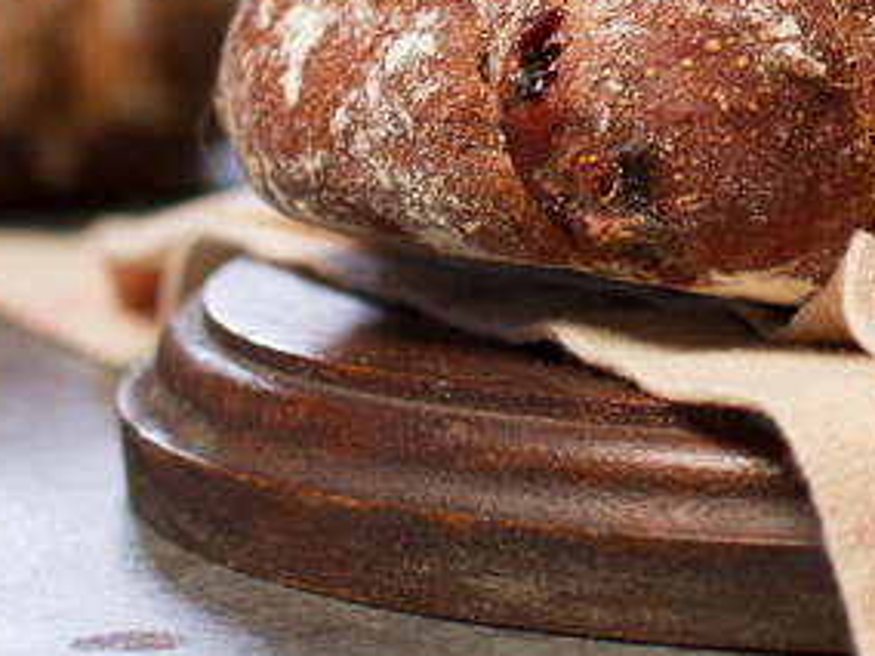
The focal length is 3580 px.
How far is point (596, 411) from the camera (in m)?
0.517
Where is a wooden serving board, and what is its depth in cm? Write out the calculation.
Position in the image: (463, 475)
Opposite edges: (124, 383), (827, 574)
Size in pixels = √((827 - 124)² + (574 - 383)²) = 728 px
Actual size ≈ 10.5 cm
Depth = focal length · actual size / size in pixels = 3580 · 10.5 / 728 = 51.6 cm
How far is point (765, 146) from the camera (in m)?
0.518
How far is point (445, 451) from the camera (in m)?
0.517
